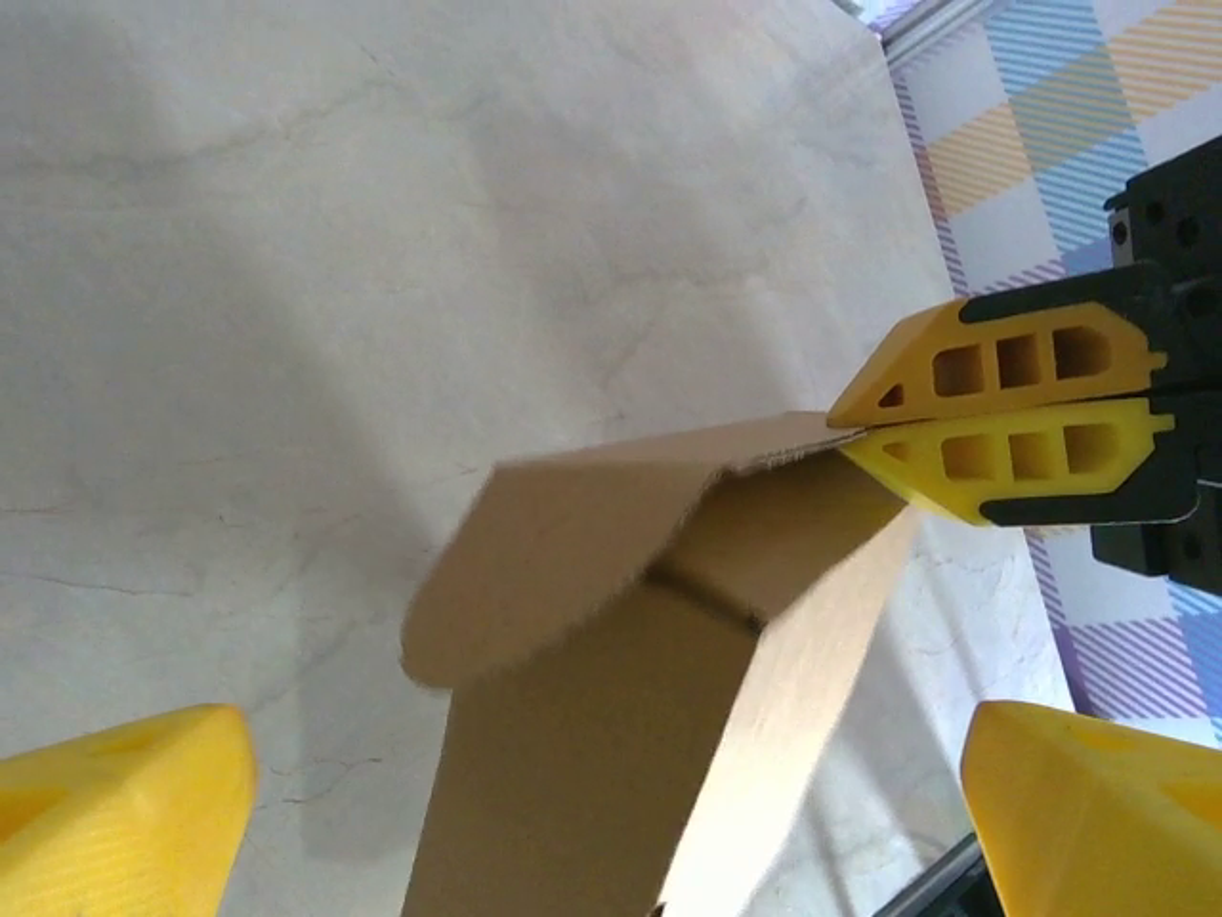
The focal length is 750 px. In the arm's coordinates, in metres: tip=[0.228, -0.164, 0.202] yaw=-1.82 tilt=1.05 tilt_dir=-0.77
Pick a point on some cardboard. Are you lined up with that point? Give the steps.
Cardboard: pixel (642, 616)
Going straight down, the gripper lands at: (195, 765)
Gap right in the picture ≈ 0.019 m
Gap up in the picture ≈ 0.020 m
Picture right, in the arm's axes = (cos(yaw), sin(yaw)) = (cos(-1.82), sin(-1.82)) = (-0.247, -0.969)
Picture up, in the arm's axes = (-sin(yaw), cos(yaw)) = (0.969, -0.247)
Move = gap right * picture right + gap up * picture up = 0.019 * (-0.247, -0.969) + 0.020 * (0.969, -0.247) = (0.015, -0.023) m
Target = tip + move = (0.228, -0.164) + (0.015, -0.023) = (0.243, -0.187) m
Distance to move = sqrt(0.015^2 + (-0.023)^2) = 0.027 m
Lined up (within 0.02 m)? 0.027 >= 0.02, so no
